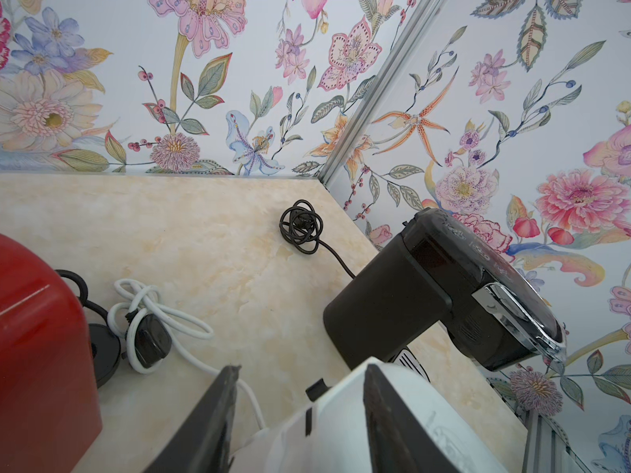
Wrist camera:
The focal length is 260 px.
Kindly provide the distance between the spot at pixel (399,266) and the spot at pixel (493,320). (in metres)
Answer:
My estimate is 0.110m.
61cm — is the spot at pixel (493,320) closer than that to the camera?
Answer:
Yep.
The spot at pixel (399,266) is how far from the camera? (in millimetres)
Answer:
Close to 350mm.
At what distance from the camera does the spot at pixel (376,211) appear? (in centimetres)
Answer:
78.7cm or so.
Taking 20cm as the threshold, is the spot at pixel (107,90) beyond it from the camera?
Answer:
Yep.
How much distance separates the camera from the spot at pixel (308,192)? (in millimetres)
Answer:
Looks like 724mm.
